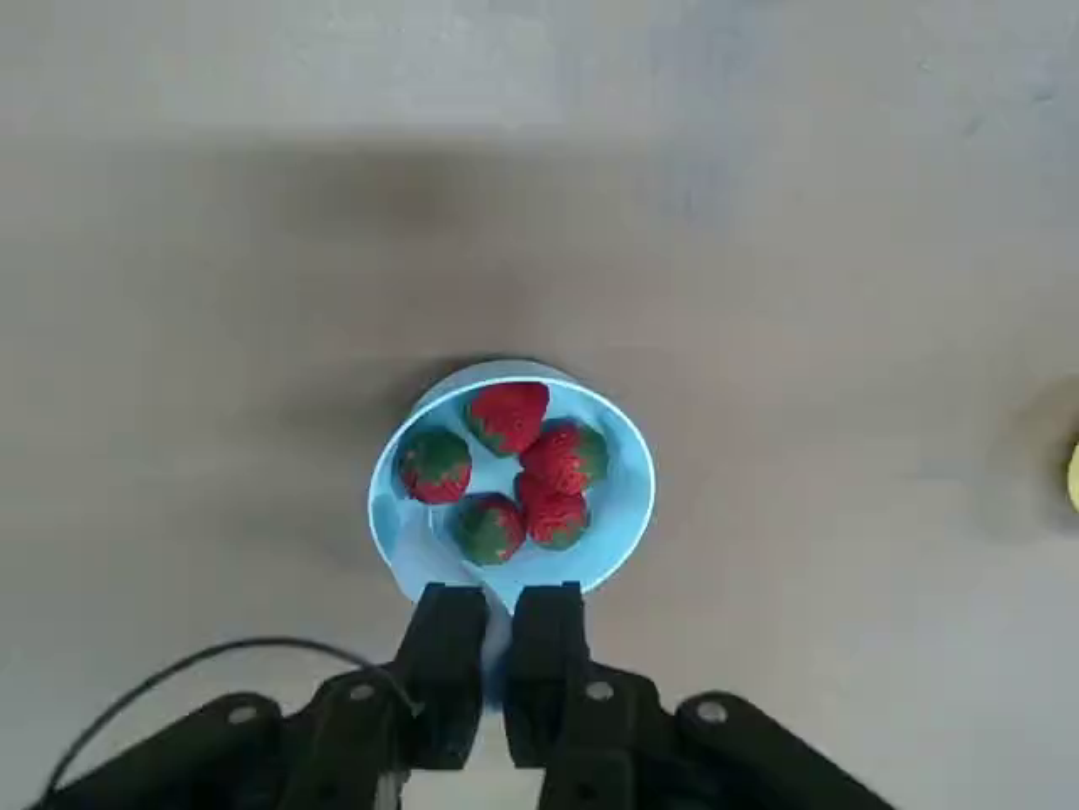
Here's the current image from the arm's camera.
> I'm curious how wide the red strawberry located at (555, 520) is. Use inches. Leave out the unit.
1
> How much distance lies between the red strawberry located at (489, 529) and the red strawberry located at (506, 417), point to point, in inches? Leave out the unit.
2
